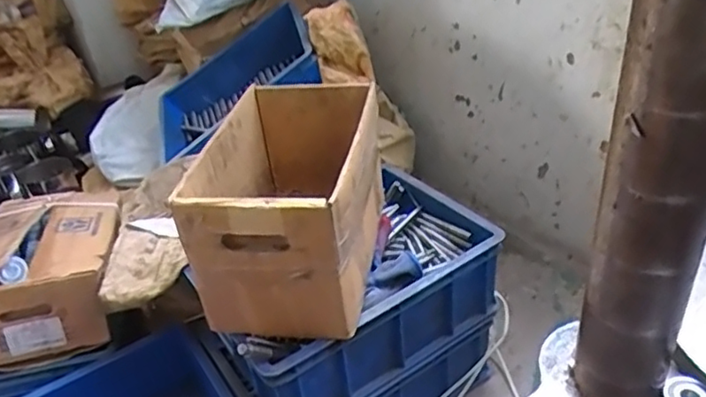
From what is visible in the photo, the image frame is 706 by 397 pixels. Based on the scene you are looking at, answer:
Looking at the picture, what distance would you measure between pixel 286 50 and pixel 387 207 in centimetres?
54.0

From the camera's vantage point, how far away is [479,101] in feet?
4.199

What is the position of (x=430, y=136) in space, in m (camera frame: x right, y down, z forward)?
(0.189, -0.152, 1.480)

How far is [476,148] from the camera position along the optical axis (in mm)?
1345

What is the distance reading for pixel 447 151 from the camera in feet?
4.678

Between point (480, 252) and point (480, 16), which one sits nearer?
point (480, 252)

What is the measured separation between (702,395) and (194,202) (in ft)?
1.645

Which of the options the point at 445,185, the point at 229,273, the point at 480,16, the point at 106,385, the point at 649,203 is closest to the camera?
the point at 649,203

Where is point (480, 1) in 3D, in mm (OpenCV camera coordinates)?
(245, -377, 1163)

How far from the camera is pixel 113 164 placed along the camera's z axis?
1.371m

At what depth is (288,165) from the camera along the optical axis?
96.0cm

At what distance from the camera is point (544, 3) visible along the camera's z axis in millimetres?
1058

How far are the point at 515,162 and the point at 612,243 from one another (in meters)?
0.908

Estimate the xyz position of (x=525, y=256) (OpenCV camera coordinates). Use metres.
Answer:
(0.358, 0.121, 1.264)

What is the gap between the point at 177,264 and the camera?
2.904ft

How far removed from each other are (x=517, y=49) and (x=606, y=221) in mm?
816

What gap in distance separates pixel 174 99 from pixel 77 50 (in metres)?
0.663

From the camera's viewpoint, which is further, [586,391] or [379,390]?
[379,390]

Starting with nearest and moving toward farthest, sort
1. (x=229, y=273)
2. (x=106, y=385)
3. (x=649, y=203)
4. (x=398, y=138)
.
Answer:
(x=649, y=203)
(x=229, y=273)
(x=106, y=385)
(x=398, y=138)

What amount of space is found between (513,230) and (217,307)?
30.90 inches

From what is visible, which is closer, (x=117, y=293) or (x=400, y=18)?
(x=117, y=293)

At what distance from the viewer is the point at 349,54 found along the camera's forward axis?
1.199 m

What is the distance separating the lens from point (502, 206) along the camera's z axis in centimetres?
135.6
